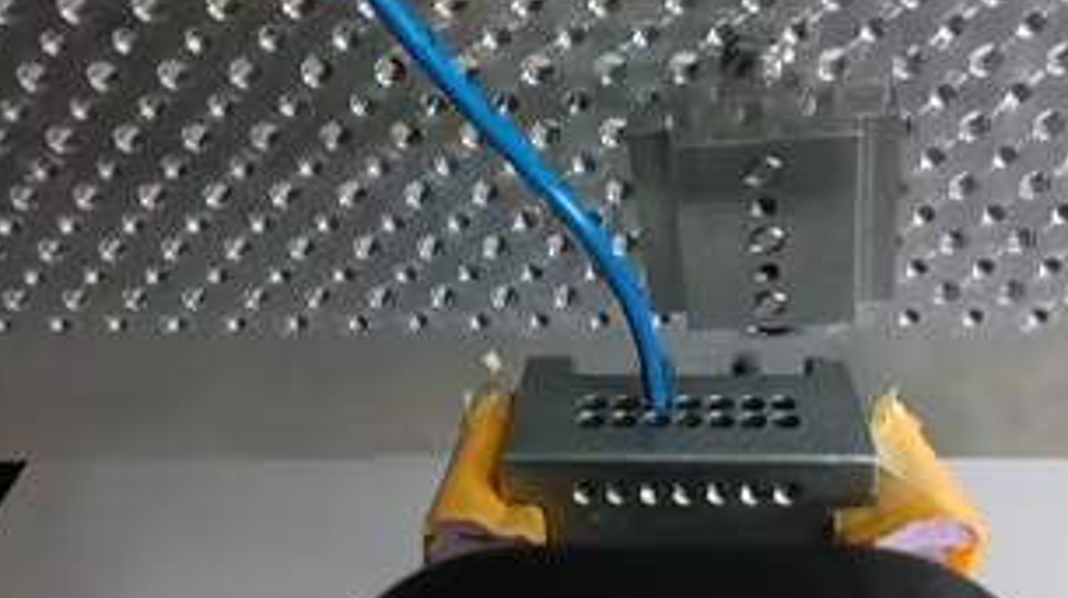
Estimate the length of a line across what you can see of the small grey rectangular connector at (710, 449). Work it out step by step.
Real size ≈ 4.4 cm
Edges: (505, 449), (870, 449)
Size in the image = 870 - 505 = 365 px
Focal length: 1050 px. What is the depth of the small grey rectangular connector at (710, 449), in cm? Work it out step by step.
Distance = focal length · real size / size in the image = 1050 · 4.4 / 365 = 12.7 cm
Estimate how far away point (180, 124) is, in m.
0.303
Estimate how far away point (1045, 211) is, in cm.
31.3
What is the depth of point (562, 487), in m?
0.127
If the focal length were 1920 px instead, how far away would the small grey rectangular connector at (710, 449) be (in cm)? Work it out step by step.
Distance = focal length · real size / size in the image = 1920 · 4.4 / 365 = 23.1 cm
